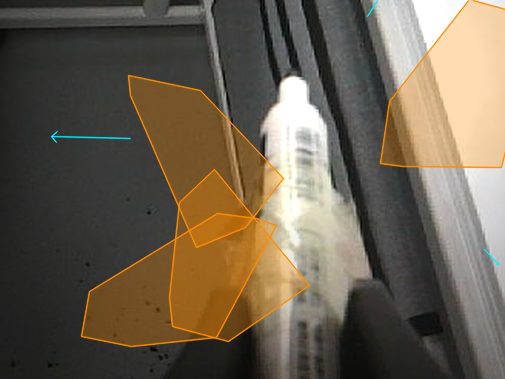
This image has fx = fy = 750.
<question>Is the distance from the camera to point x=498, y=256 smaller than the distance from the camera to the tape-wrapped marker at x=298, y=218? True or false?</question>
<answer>False</answer>
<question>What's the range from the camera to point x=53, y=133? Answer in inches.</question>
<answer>Around 45.6 inches</answer>
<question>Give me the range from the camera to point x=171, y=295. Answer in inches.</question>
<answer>Around 43.9 inches</answer>
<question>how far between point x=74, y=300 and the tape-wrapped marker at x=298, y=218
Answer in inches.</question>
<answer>Around 39.2 inches</answer>
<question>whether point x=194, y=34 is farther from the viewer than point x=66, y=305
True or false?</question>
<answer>True</answer>
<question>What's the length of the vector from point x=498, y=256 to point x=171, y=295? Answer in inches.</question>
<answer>Around 33.3 inches</answer>
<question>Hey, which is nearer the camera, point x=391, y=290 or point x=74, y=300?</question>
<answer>Point x=391, y=290</answer>
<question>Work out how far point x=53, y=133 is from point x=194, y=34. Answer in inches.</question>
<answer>Around 11.3 inches</answer>
